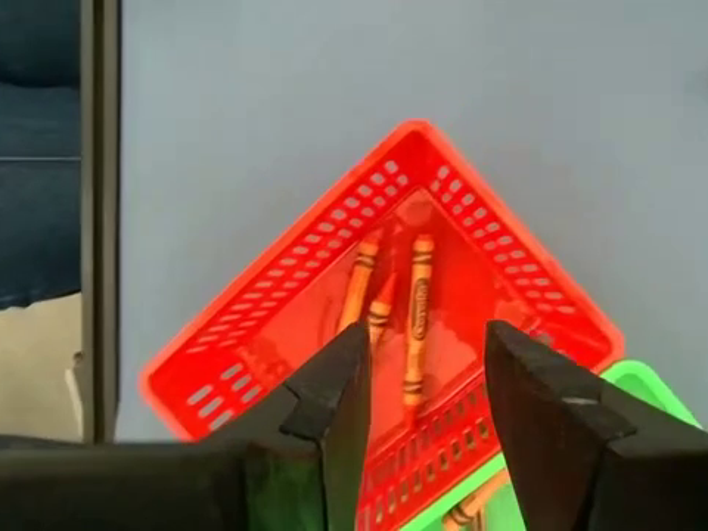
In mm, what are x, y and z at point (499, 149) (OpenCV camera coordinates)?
(67, -53, 217)

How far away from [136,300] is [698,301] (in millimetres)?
275

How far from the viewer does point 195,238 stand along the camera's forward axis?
0.820 feet

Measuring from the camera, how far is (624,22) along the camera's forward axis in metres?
0.202

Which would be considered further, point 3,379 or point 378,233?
point 3,379

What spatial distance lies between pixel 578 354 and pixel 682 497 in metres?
0.141

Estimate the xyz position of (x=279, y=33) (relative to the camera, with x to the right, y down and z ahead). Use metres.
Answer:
(-0.036, -0.113, 0.233)

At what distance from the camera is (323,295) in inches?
9.31

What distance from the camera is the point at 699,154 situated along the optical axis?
0.200 meters

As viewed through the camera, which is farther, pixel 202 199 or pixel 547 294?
pixel 202 199

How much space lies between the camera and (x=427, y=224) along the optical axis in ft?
0.733

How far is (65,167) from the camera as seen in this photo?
410mm

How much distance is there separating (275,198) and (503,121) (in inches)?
4.53

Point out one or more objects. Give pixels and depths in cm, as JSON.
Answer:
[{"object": "red tray", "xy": [403, 221], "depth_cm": 22.5}]

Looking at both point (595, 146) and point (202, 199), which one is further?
point (202, 199)

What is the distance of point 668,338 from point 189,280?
0.233 meters

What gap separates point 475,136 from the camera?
0.716 ft

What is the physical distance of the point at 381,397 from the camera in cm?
23.4
